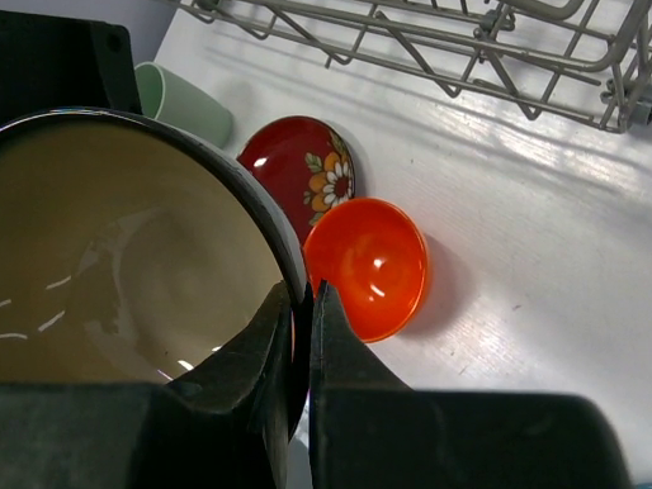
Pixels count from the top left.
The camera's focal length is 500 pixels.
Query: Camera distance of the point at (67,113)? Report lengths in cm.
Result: approx. 12.8 cm
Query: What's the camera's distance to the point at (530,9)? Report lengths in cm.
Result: approx. 17.5 cm
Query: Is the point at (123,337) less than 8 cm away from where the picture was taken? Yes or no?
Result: no
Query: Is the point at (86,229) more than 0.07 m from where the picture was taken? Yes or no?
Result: yes
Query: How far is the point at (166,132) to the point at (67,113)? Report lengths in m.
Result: approx. 0.029 m
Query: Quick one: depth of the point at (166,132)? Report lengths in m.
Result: approx. 0.123 m
